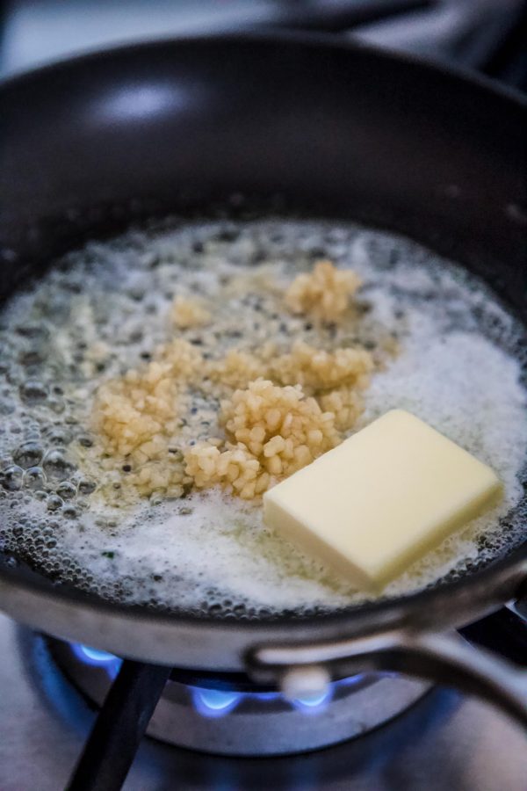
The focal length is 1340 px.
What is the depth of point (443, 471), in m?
0.364
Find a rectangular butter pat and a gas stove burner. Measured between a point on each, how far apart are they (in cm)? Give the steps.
Rectangular butter pat: pixel (381, 499), depth ≈ 35.5 cm
Gas stove burner: pixel (248, 707), depth ≈ 35.7 cm
Offset in the image plane ≈ 6.6 cm
Depth offset = 35.7 − 35.5 = 0.2 cm
Straight-line distance = √(offset in the image plane² + depth offset²) = √(6.6² + 0.2²) = 6.6 cm
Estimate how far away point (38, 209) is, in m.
0.460
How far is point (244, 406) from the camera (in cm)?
37.6
